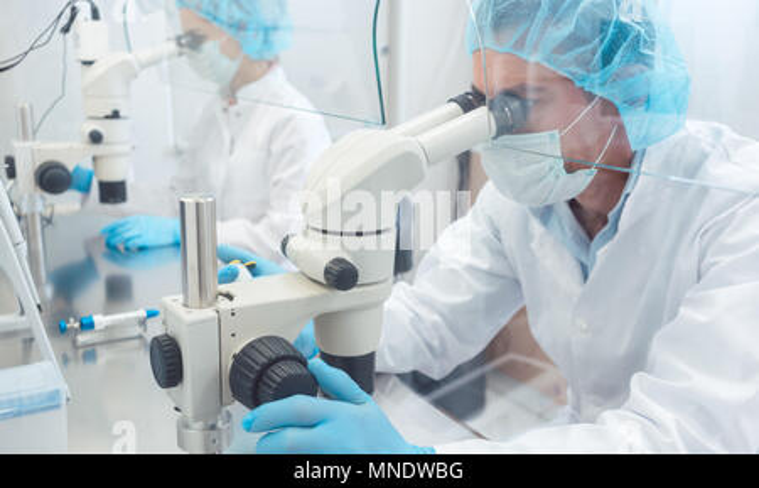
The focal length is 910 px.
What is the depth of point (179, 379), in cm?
70.2
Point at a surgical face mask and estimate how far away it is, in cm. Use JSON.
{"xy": [537, 166], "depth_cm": 93.3}
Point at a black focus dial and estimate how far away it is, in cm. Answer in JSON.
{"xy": [269, 372], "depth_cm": 68.3}
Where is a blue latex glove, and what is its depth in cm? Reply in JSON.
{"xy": [328, 421], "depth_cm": 73.4}
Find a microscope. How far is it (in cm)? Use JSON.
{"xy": [326, 279], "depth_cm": 72.7}
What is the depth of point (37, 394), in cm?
74.6
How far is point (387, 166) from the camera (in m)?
0.729
